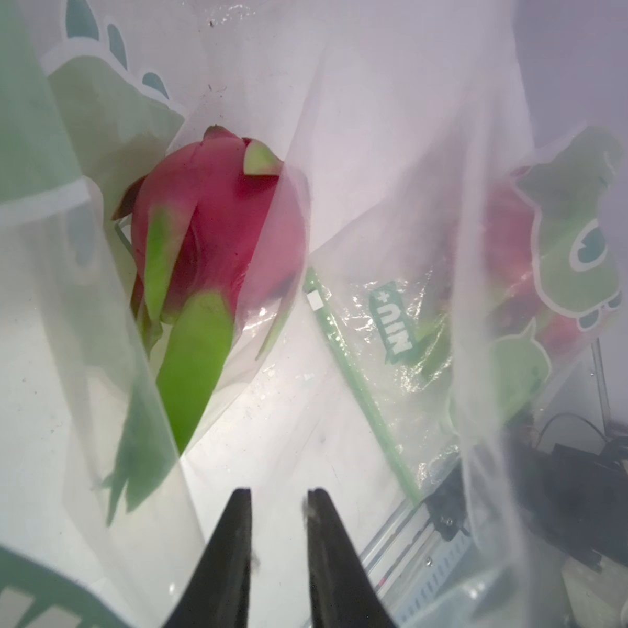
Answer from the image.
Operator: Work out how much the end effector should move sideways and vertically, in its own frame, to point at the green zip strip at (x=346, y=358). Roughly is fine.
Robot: You'd move 5 cm to the right and 8 cm down.
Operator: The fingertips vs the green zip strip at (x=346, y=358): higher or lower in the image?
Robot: In the image, the fingertips appear lower than the green zip strip at (x=346, y=358).
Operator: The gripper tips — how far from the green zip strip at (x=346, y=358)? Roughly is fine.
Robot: Looks like 22 cm.
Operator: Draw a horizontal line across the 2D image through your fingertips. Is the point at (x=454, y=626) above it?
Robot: No.
